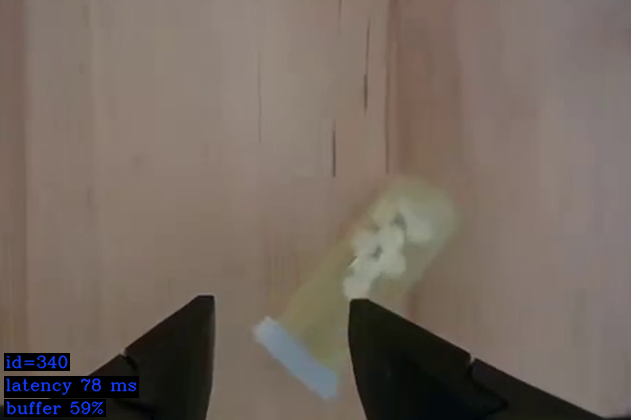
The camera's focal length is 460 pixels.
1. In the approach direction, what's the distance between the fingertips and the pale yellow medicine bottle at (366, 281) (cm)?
about 3.1 centimetres
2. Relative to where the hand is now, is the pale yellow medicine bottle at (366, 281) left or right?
right
